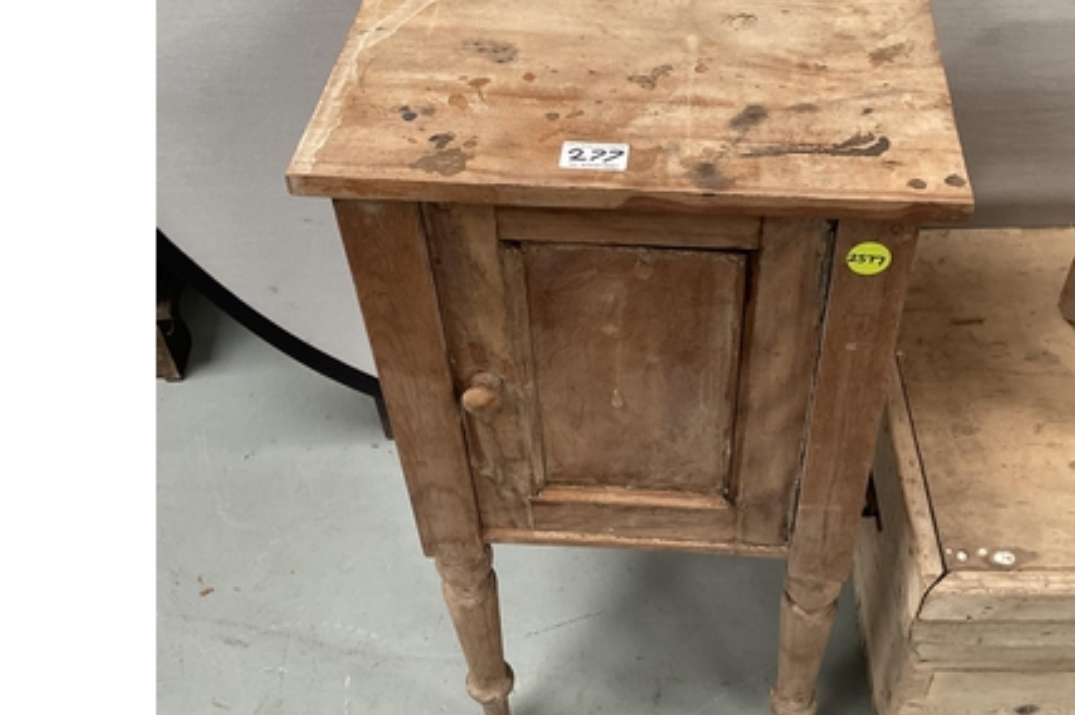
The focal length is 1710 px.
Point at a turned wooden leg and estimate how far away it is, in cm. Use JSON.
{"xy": [479, 633], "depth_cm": 154.6}
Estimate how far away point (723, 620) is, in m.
1.825
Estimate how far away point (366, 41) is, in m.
1.272
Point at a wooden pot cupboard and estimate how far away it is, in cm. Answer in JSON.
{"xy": [635, 222], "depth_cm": 119.6}
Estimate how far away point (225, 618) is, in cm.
183.6
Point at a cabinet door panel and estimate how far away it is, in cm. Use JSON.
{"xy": [635, 363], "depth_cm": 129.1}
